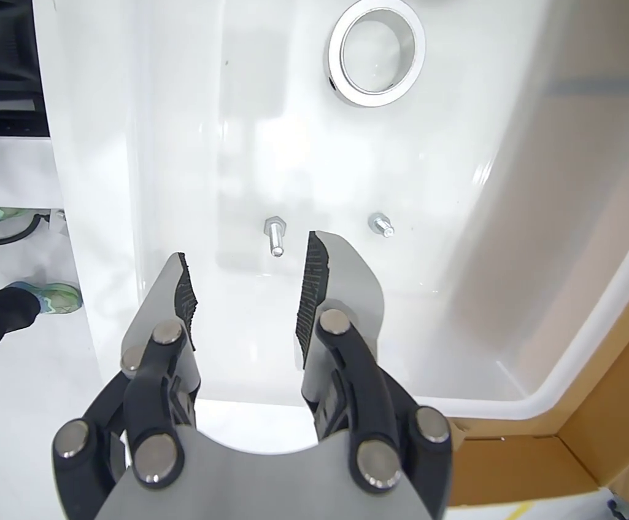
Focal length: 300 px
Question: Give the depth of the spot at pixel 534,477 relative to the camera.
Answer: The z-distance from the camera to the spot at pixel 534,477 is 300 mm.

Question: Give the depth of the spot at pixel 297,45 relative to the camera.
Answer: The z-distance from the camera to the spot at pixel 297,45 is 153 mm.

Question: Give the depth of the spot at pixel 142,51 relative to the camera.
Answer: The z-distance from the camera to the spot at pixel 142,51 is 142 mm.

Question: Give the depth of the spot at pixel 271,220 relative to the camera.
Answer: The z-distance from the camera to the spot at pixel 271,220 is 192 mm.

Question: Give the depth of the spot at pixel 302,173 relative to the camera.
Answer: The z-distance from the camera to the spot at pixel 302,173 is 183 mm.

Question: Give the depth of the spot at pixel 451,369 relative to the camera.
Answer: The z-distance from the camera to the spot at pixel 451,369 is 178 mm.

